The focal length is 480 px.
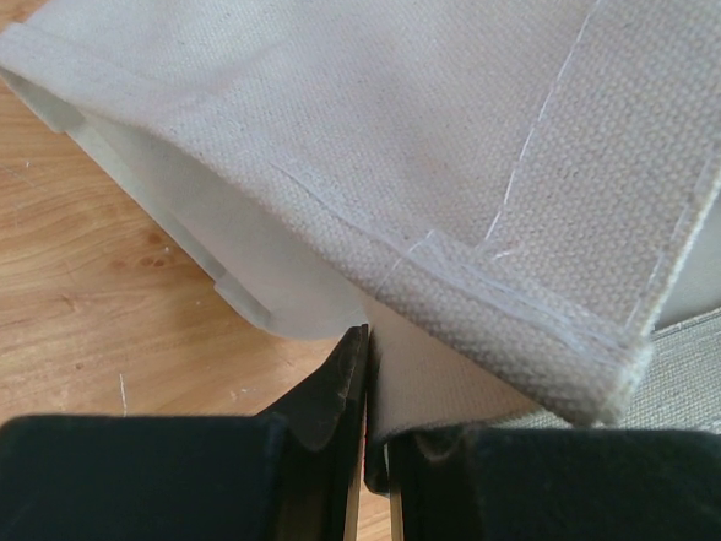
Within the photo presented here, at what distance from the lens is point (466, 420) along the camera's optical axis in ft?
0.255

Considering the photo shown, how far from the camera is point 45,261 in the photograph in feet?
0.672

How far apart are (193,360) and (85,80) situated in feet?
0.473

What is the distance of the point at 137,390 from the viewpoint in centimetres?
21.9

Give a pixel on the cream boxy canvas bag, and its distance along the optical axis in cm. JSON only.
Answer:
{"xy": [469, 168], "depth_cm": 8.0}

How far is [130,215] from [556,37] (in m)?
0.193

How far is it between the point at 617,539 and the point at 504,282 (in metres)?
0.042

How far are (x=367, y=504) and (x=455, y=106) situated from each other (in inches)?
9.49

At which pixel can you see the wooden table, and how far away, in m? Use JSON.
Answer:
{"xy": [88, 266], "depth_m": 0.211}

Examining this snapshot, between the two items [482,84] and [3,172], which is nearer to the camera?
[482,84]

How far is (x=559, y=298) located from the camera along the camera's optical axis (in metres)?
0.065

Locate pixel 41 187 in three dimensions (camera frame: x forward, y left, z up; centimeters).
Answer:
(20.4, 13.4, 3.5)

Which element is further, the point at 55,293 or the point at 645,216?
the point at 55,293

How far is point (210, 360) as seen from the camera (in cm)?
23.2

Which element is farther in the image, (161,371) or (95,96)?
(161,371)

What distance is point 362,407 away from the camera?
9.9cm

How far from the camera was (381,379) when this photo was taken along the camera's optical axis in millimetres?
101

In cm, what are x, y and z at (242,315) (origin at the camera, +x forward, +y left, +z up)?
(23.4, 5.7, -2.2)

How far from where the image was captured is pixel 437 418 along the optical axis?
7.8 centimetres
